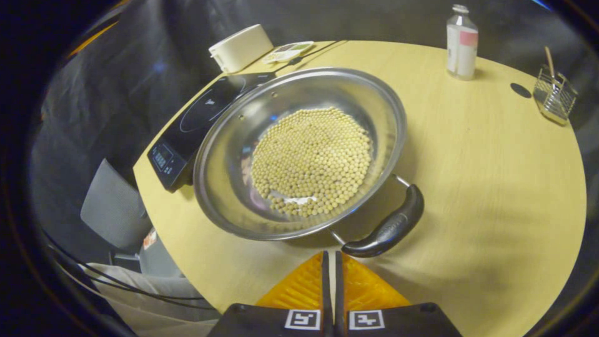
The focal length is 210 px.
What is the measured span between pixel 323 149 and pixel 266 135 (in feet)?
0.33

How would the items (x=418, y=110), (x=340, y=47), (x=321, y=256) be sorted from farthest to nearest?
(x=340, y=47), (x=418, y=110), (x=321, y=256)

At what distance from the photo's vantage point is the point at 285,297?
0.278 feet

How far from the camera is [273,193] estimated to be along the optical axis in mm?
246

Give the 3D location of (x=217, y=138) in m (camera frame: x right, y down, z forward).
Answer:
(-0.121, -0.049, 0.273)

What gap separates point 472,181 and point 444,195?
4.9 centimetres

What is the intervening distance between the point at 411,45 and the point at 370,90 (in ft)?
1.44

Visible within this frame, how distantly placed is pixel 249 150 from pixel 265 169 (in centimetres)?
5.2

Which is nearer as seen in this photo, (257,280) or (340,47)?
(257,280)

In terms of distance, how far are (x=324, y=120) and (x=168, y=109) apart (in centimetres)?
96.2

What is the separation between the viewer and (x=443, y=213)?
0.557ft

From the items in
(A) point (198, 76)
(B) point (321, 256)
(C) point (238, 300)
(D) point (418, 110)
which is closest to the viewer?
(B) point (321, 256)

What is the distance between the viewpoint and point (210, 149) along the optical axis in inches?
10.28

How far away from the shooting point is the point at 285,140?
11.36 inches

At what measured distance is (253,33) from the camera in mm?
568

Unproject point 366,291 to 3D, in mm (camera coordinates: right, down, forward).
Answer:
(34, 77, 86)

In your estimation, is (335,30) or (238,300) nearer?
(238,300)

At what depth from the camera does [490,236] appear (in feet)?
0.43

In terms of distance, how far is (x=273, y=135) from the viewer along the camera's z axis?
0.30 metres

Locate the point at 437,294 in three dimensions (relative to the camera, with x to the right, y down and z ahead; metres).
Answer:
(0.127, 0.141, 0.121)

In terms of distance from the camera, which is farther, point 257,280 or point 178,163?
point 178,163

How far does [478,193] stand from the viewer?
16.4 cm

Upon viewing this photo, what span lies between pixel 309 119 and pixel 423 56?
39.2 cm
